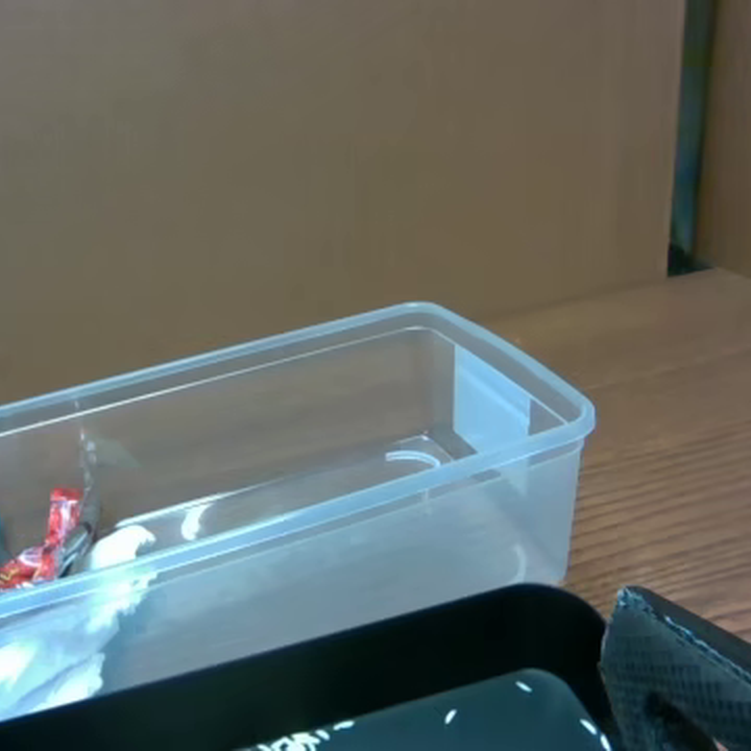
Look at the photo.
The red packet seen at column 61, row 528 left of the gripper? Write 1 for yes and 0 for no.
1
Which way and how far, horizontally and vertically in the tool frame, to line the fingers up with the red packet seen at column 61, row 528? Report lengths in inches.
left by 4.9 in, then down by 6.7 in
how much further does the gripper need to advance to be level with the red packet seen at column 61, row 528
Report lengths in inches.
around 9.4 in
